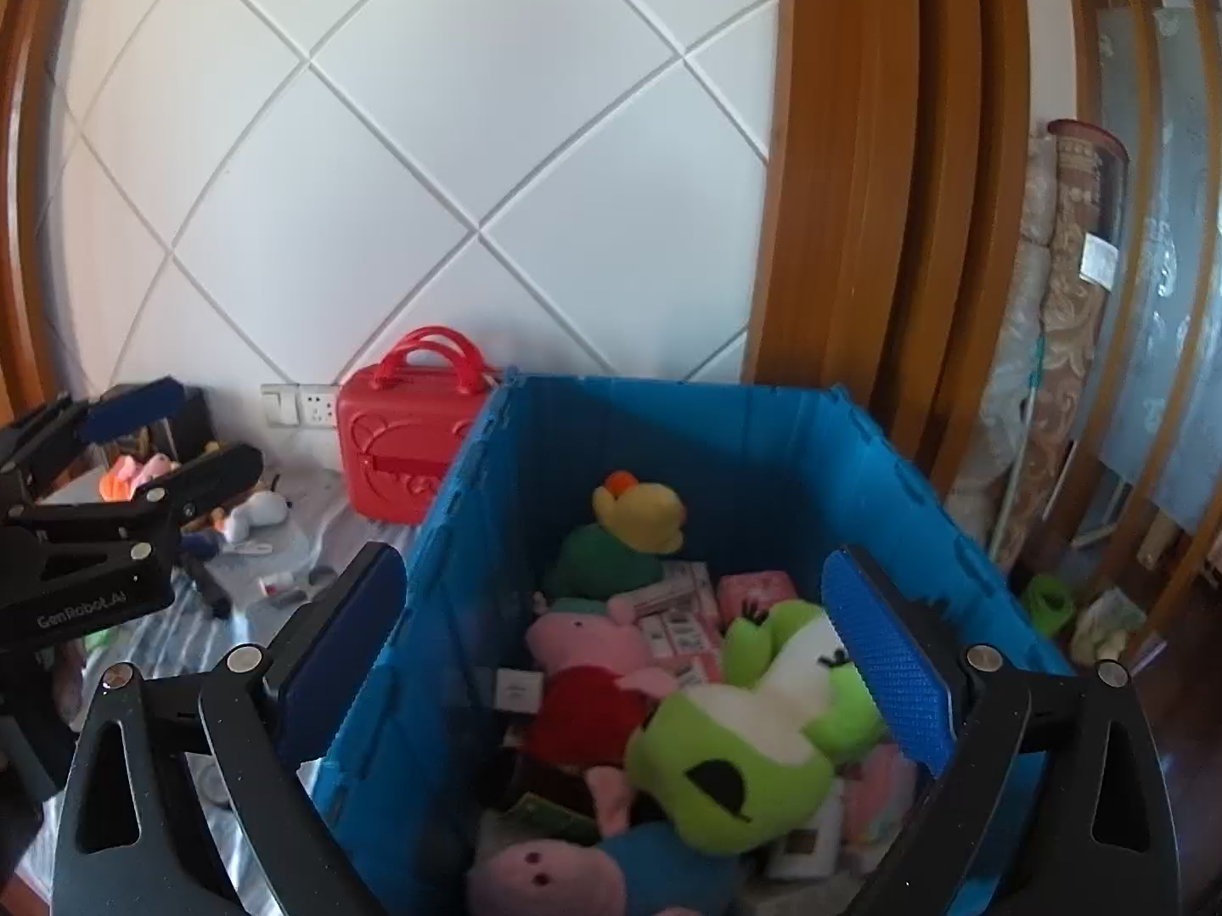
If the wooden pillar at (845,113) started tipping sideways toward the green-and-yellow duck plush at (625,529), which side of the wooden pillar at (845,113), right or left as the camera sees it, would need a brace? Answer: left
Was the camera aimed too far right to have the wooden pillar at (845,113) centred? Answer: no
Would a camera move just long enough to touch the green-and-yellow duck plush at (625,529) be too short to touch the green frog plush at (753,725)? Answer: no
